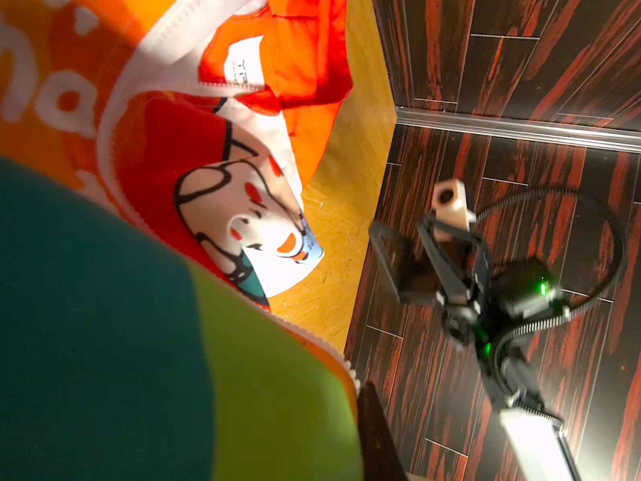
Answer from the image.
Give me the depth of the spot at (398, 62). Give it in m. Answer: roughly 0.587 m
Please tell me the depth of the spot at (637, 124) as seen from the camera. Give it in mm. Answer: roughly 517 mm
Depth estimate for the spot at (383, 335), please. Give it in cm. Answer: roughly 75.5 cm
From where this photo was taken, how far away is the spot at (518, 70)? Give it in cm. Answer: roughly 48.9 cm
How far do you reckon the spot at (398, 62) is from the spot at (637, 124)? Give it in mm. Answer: roughly 542 mm
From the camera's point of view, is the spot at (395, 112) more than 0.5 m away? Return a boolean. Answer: true
